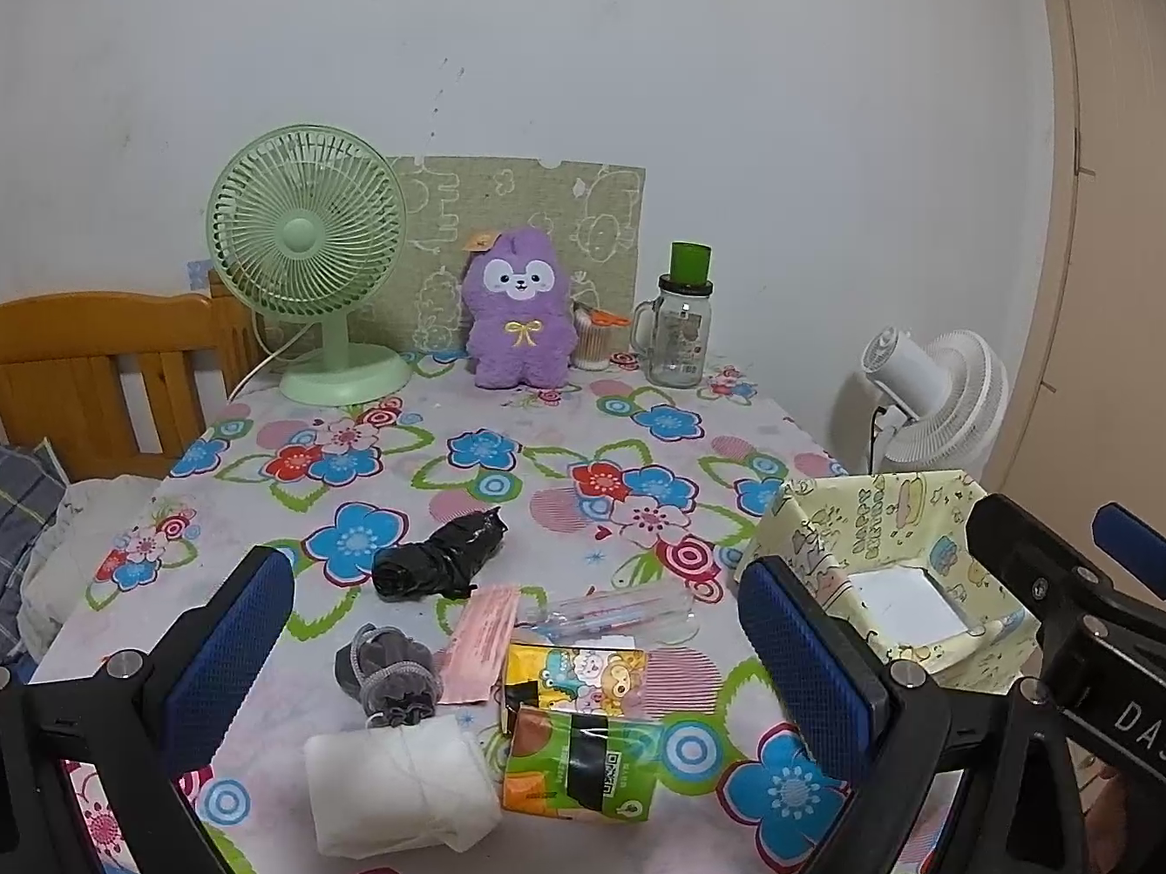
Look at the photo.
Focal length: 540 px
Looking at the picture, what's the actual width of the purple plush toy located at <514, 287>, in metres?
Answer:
0.126
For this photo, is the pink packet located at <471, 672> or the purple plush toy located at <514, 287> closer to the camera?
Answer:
pink packet
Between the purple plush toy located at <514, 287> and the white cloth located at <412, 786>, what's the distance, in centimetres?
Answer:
57.4
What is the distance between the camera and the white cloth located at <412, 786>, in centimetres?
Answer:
20.0
